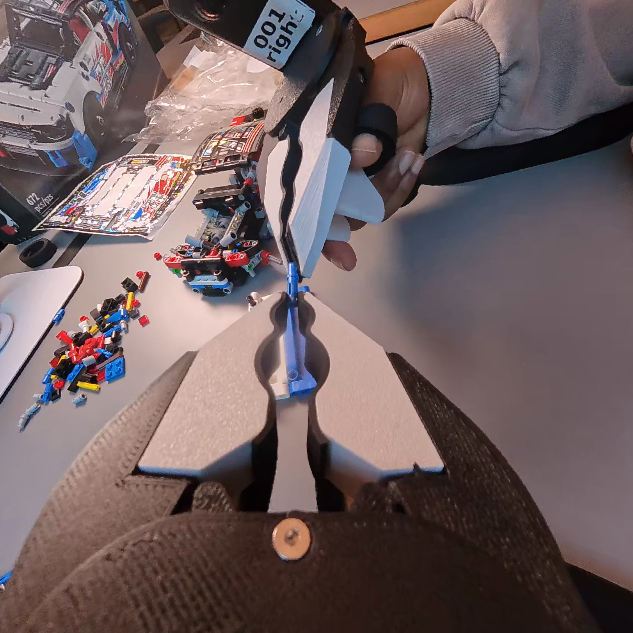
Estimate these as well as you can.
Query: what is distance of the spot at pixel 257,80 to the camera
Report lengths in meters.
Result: 0.462 meters, roughly.
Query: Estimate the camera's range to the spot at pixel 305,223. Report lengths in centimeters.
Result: The camera is 15.1 centimeters from the spot at pixel 305,223.
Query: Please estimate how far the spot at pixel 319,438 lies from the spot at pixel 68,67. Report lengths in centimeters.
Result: Estimated: 64.8 centimeters.
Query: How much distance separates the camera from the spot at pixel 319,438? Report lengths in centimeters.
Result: 7.1 centimeters.
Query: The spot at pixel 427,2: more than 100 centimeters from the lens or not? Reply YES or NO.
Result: NO
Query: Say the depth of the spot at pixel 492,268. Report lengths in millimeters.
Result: The depth is 231 millimeters.
